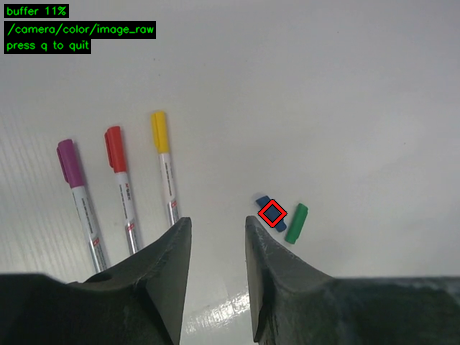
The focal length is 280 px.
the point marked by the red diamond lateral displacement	right: 1.9 inches
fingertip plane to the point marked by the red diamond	3.1 inches
